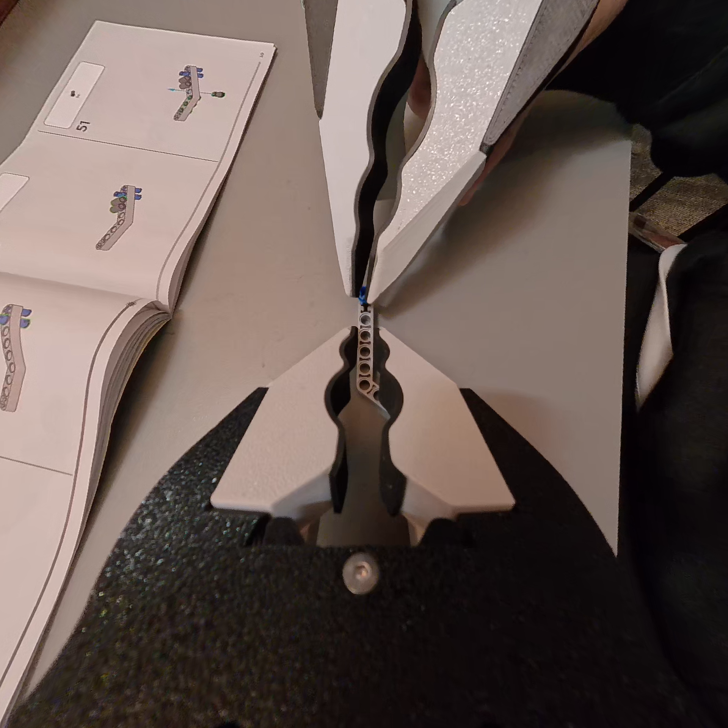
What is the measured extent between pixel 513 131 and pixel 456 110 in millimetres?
38

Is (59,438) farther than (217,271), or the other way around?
(217,271)

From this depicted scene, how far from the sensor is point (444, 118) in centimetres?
9.8

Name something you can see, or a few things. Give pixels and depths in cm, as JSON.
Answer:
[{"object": "open instruction booklet", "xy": [98, 236], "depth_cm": 16.1}, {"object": "grey table", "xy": [492, 354], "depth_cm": 15.1}]

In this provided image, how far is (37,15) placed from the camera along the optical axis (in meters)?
0.212

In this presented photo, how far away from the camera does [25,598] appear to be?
124 mm

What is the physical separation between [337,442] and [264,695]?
4.6cm

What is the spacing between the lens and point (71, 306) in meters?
0.133

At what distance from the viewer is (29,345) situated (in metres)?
0.128

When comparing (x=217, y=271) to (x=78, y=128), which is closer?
(x=217, y=271)

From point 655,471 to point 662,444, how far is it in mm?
14

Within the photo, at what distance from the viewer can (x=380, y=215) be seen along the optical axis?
17.2cm

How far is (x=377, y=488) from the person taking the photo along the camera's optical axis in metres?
0.136

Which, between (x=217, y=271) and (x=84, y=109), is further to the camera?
(x=84, y=109)

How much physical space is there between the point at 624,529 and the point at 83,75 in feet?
1.397

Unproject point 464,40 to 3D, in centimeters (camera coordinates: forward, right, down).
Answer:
(9.1, 3.0, -9.6)

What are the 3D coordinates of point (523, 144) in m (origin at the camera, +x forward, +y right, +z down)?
(0.183, 0.096, -0.132)

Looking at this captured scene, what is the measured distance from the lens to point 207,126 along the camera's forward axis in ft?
0.609
